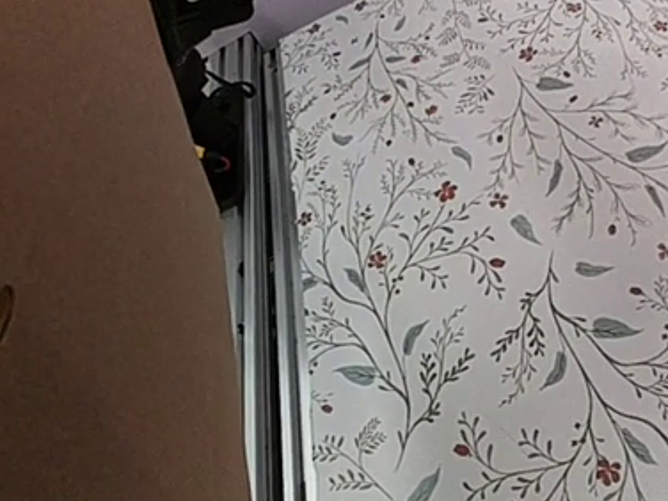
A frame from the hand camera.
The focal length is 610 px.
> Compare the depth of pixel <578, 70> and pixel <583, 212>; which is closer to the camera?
pixel <583, 212>
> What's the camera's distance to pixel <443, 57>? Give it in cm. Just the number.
56.6
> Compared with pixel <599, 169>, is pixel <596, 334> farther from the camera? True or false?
false
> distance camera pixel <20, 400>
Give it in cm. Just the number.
6.4
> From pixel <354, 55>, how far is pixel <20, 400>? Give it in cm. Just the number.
62.0
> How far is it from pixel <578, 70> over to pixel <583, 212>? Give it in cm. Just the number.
14.9
